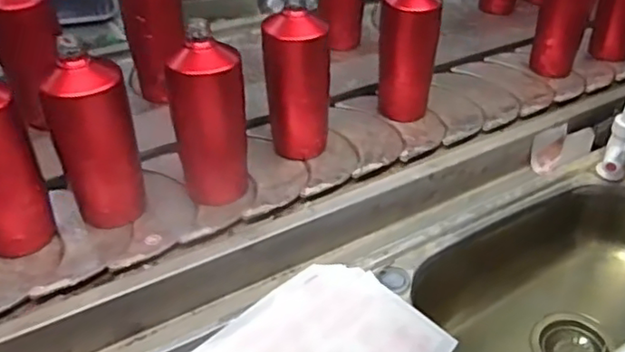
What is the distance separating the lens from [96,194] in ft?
2.396

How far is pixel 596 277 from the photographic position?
802 millimetres

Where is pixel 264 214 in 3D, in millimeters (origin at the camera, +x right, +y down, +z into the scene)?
(-56, 46, 762)

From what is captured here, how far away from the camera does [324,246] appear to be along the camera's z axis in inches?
30.94

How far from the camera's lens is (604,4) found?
3.574ft

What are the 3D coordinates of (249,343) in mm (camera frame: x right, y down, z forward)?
(-61, 168, 633)

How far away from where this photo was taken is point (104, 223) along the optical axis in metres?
0.747

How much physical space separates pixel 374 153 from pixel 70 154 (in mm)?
374

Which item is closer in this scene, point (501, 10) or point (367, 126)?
point (367, 126)

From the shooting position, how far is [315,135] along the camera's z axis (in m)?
0.847

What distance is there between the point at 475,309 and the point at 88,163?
0.516 m

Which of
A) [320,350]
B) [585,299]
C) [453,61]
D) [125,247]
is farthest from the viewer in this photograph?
[453,61]

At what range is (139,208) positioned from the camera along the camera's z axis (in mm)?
781

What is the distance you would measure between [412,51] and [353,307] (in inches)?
15.62

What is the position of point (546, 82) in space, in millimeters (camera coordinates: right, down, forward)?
(399, -159, 1032)

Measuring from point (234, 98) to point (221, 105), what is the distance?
0.056 feet

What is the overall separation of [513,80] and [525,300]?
0.395m

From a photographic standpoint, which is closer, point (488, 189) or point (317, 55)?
point (317, 55)

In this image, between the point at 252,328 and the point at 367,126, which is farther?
the point at 367,126

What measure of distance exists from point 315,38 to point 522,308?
1.493 ft

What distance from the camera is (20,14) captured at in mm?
840

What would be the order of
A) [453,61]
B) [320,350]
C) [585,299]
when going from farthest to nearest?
[453,61], [585,299], [320,350]

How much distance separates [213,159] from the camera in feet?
2.504
